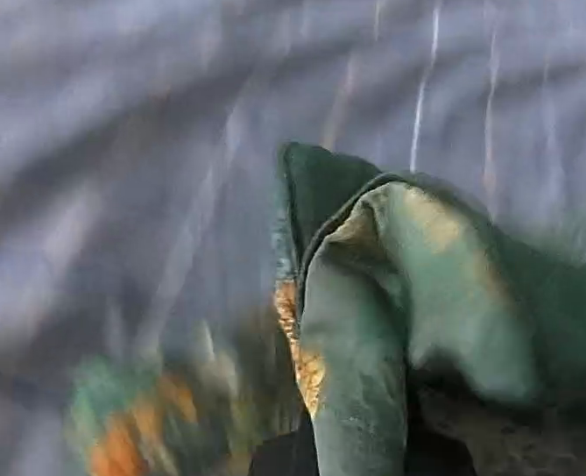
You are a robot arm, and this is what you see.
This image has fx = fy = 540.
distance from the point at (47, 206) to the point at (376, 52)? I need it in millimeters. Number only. 231
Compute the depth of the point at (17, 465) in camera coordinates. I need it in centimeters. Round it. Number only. 17
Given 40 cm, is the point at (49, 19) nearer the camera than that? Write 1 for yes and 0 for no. 1
